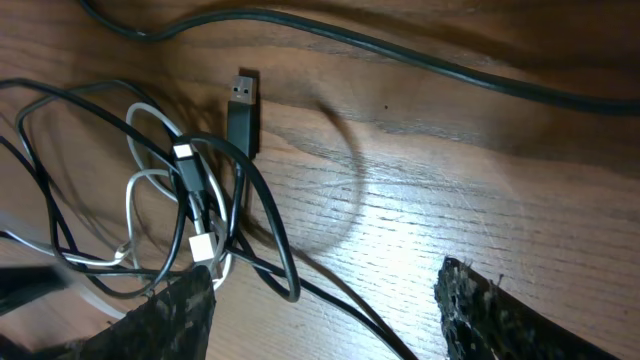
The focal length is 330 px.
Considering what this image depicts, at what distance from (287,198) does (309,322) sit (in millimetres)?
80

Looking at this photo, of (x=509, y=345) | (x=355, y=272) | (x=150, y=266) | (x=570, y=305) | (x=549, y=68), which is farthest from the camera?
(x=150, y=266)

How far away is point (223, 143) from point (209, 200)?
42 millimetres

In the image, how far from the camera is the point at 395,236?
0.148 meters

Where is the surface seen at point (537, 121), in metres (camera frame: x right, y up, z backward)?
(0.075, 0.019, -0.109)

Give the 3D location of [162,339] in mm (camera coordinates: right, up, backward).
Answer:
(-36, -37, -74)

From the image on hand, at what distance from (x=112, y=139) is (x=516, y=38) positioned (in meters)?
0.231

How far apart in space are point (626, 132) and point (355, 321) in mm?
141

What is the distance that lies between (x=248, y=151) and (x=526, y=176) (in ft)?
0.390

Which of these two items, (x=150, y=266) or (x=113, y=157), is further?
(x=150, y=266)

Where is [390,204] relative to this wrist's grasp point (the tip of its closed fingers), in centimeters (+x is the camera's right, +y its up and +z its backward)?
(3.3, 2.3, -4.9)

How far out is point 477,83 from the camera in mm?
112

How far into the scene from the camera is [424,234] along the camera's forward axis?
0.463 ft

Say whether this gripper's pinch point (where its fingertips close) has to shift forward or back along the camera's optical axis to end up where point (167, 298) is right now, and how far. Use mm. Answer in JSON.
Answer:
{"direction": "back", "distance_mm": 19}

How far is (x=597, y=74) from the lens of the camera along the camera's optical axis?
9.9 centimetres

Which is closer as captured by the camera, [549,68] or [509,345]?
[509,345]

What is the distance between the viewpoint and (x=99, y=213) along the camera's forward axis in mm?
254

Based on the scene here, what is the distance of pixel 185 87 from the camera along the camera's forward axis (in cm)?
17.2

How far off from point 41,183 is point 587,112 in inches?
14.27

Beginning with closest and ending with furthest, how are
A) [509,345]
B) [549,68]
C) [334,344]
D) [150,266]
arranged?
[509,345] → [549,68] → [334,344] → [150,266]

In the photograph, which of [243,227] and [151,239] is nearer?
[243,227]

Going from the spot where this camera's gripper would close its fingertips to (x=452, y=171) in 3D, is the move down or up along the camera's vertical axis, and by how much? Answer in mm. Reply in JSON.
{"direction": "up", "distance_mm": 38}

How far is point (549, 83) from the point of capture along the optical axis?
0.105m

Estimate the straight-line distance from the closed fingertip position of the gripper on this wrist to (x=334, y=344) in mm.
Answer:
113

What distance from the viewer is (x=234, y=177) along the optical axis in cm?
17.5

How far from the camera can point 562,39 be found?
0.100m

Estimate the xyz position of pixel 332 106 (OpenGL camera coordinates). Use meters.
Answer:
(0.007, 0.031, -0.140)
